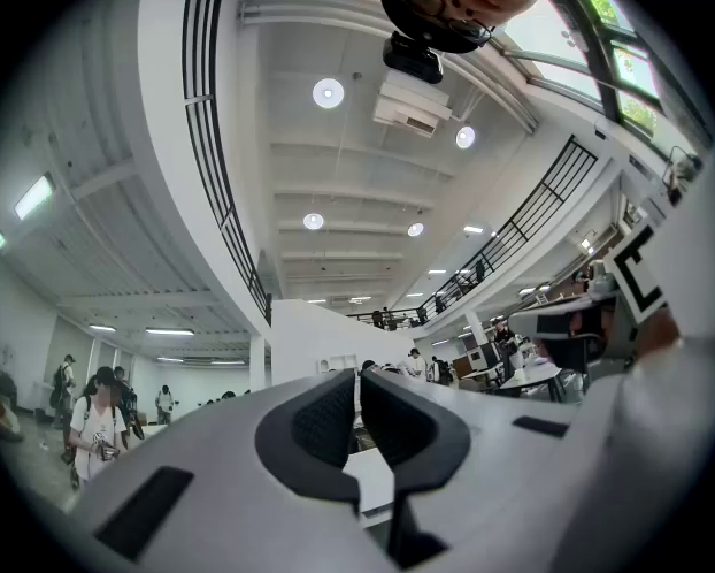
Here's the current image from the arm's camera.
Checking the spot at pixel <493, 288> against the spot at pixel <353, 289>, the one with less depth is the spot at pixel <493, 288>.
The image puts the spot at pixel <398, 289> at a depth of 1027cm.
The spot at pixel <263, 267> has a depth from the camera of 592cm.
